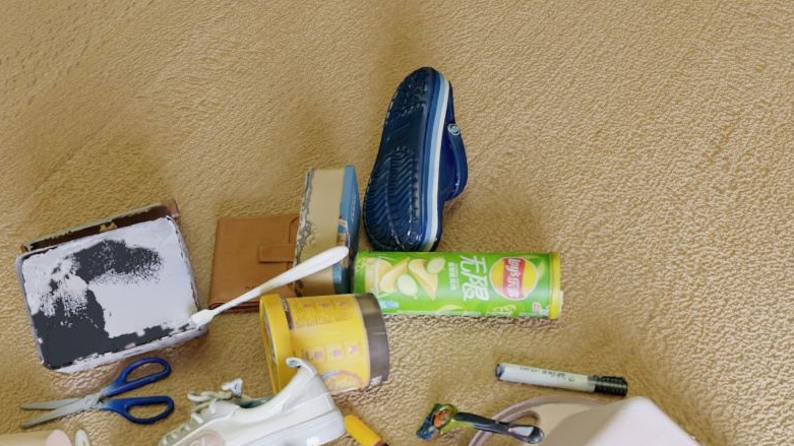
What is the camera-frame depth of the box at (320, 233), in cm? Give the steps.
Edge pixels: (332, 168), (321, 295)
Actual size across the line of sight ~ 14.3 cm
Size in the image = sqrt((332 - 321)**2 + (295 - 168)**2) = 127 px
Focal length ~ 930 px
Depth = focal length * actual size / size in the image = 930 * 14.3 / 127 = 104.7 cm
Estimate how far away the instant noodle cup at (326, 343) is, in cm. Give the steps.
Edge pixels: (263, 345), (389, 346)
Actual size across the line of sight ~ 12.7 cm
Size in the image = sqrt((389 - 263)**2 + (346 - 345)**2) = 126 px
Depth = focal length * actual size / size in the image = 930 * 12.7 / 126 = 93.7 cm
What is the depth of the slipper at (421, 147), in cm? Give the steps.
Edge pixels: (439, 71), (389, 251)
Actual size across the line of sight ~ 21.9 cm
Size in the image = sqrt((439 - 389)**2 + (251 - 71)**2) = 187 px
Depth = focal length * actual size / size in the image = 930 * 21.9 / 187 = 108.9 cm
